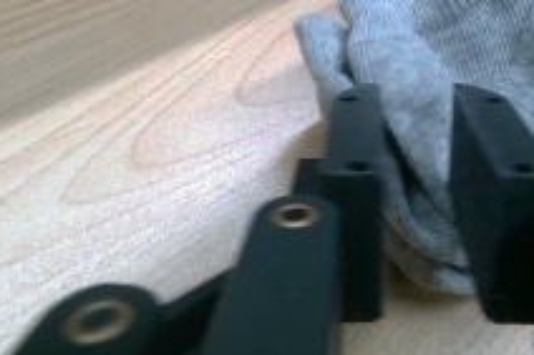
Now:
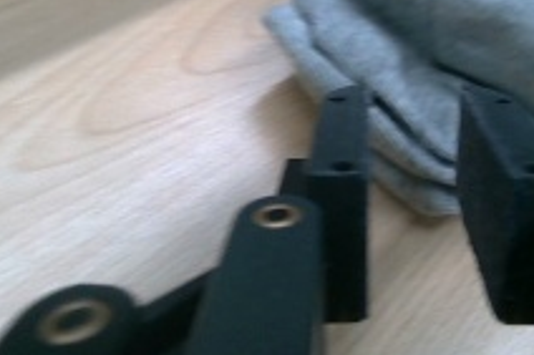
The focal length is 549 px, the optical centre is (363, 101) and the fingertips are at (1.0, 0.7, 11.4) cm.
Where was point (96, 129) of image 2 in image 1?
[146, 162]
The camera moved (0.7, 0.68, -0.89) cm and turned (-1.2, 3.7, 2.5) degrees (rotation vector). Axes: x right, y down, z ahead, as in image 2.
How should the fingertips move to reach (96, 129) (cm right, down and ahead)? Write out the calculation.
In image 1: (146, 162)
Lens distortion: small
With the camera's turn undone = (146, 162) rotated by (1.2, -3.7, -2.5) degrees = (107, 162)
Shift in y = 162 - 129 = 33 px
Pixels from centre = 162 - 101 = 61 px
Depth = (focal length × move down - pixels from centre × move ahead) / shift = (549 × 0.68 - 61 × (-0.89)) / 33 = (373.32 - (-54.29)) / 33 = 427.61 / 33 = 13.0 cm
Right of the camera = (x - centre x) × depth / focal length = (96 - 363) × 13.0 / 549 = -6.3 cm
Down from the camera = (y - centre y) × depth / focal length = (129 - 101) × 13.0 / 549 = 0.7 cm
Offset = (right, down, depth) - fingertips = (-6.3, 0.7, 13.0) - (1.0, 0.7, 11.4) = (-7.3, 0.0, 1.6) cm
Between the fingers? no
